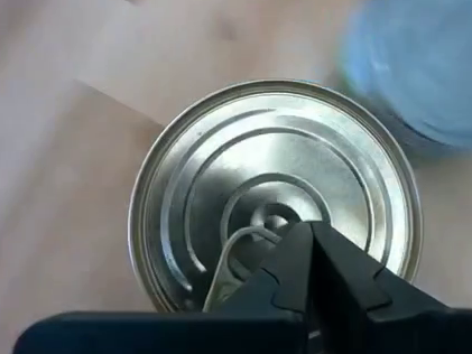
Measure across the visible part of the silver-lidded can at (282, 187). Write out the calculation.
Physical span ≈ 10.3 cm
Edge pixels: (129, 209), (409, 169)
Apparent span = sqrt((409 - 129)^2 + (209 - 169)^2) = 283 px
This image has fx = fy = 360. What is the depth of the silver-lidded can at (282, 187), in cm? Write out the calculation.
Distance from the camera = focal length * physical span / apparent span = 360 * 10.3 / 283 = 13.1 cm
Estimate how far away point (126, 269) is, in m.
0.130
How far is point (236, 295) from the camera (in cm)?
6.3
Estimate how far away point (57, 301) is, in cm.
12.7
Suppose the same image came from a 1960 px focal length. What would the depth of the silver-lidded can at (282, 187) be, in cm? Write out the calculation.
Distance from the camera = focal length * physical span / apparent span = 1960 * 10.3 / 283 = 71.3 cm
